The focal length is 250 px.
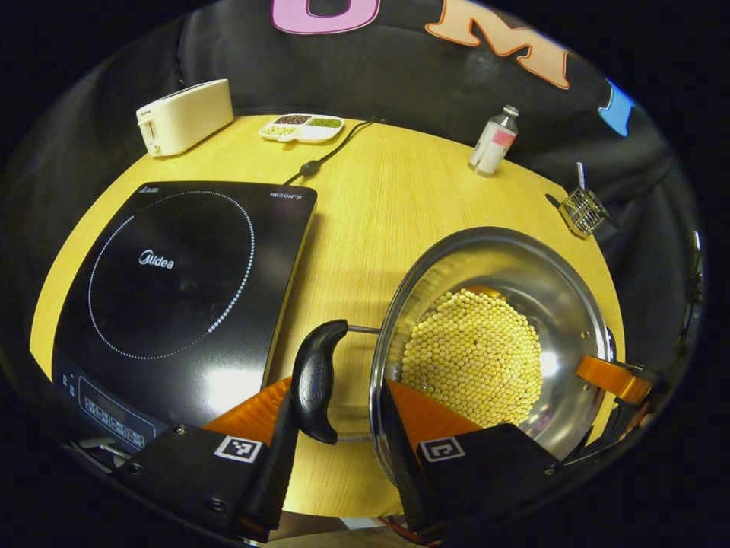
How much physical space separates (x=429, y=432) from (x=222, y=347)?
13.4 cm

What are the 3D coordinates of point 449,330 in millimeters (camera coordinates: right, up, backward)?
(72, -54, -193)

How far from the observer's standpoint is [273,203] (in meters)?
0.21

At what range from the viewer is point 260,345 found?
0.14m

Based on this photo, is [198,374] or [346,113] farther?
[346,113]

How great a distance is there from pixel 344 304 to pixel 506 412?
190 mm

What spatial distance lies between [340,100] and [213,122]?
12.09 inches

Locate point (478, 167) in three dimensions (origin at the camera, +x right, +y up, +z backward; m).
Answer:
(0.225, 0.234, -0.395)

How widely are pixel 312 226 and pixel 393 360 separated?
182mm

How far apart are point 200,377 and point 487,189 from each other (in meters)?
0.50

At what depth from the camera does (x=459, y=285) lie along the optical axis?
0.679 feet

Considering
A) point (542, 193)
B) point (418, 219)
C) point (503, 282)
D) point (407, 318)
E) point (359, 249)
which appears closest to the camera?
point (407, 318)

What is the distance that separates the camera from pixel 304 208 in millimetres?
210

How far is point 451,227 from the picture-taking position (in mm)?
299

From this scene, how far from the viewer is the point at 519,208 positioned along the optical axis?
0.37 meters

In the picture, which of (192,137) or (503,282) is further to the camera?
(192,137)

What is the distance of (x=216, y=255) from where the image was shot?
0.551 ft

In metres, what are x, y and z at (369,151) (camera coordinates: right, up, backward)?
(0.012, 0.247, -0.385)

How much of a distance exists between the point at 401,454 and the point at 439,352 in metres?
0.12

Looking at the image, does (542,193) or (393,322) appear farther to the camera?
(542,193)

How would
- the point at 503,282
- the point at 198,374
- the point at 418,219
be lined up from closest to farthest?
the point at 198,374, the point at 503,282, the point at 418,219

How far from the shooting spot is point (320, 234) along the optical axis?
258 millimetres

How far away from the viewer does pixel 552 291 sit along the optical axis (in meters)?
0.19
